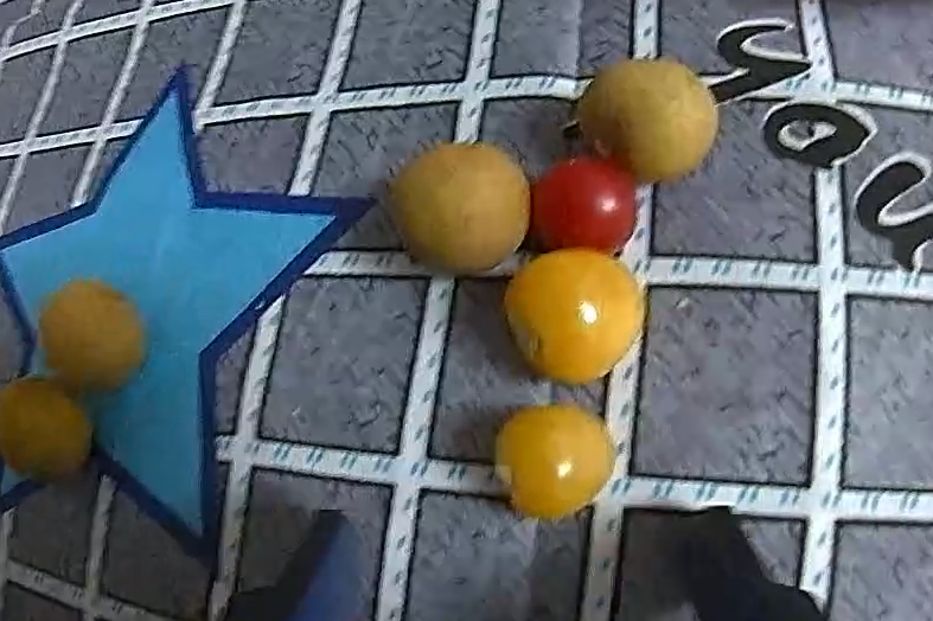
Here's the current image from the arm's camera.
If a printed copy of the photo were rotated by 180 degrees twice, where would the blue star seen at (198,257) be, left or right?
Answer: Left.
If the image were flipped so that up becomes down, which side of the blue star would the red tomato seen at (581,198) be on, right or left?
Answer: Right.
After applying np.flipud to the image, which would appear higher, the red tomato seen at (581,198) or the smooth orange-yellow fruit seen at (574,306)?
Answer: The smooth orange-yellow fruit.
